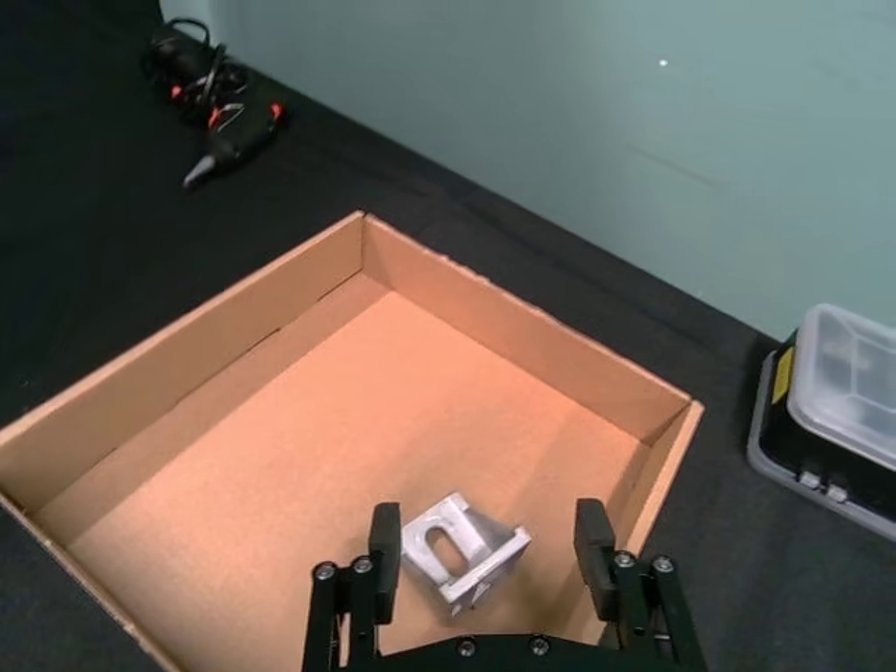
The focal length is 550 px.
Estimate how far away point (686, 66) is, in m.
0.529
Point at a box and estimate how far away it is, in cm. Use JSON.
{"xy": [822, 434], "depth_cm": 24.4}
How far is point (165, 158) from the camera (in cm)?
37.6
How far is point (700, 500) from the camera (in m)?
0.260
